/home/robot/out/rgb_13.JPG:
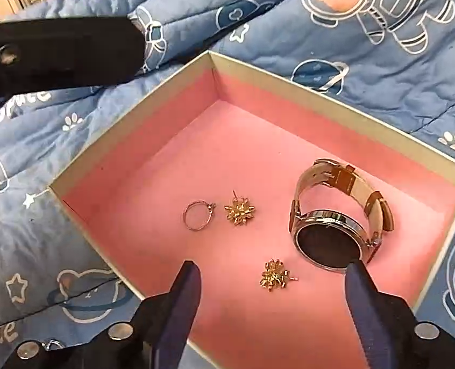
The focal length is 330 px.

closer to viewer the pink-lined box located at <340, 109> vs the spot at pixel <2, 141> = pink-lined box located at <340, 109>
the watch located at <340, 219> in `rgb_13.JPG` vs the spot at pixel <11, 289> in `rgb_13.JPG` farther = spot at pixel <11, 289> in `rgb_13.JPG`
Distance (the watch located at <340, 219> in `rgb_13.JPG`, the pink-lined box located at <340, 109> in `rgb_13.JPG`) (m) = 0.069
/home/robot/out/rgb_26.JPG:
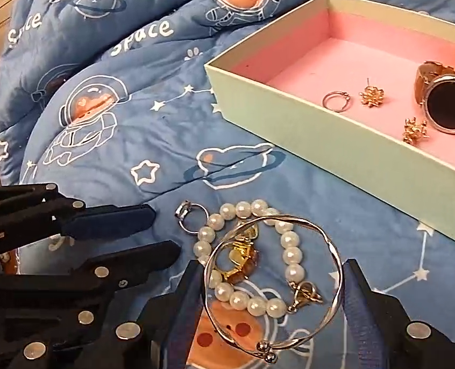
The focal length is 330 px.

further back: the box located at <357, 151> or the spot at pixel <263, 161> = spot at pixel <263, 161>
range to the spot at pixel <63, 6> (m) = 0.297
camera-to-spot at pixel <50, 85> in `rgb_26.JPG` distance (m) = 0.332
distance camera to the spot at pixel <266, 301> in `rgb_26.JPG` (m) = 0.150
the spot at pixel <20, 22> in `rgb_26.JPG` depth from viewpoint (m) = 0.307
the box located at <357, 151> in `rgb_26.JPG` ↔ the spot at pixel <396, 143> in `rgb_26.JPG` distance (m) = 0.027
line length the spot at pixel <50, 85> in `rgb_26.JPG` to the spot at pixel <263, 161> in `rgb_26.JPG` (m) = 0.278
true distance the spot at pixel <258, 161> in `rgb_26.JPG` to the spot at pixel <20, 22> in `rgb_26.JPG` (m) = 0.340
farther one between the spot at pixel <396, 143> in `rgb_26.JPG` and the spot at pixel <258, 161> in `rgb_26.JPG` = spot at pixel <258, 161> in `rgb_26.JPG`
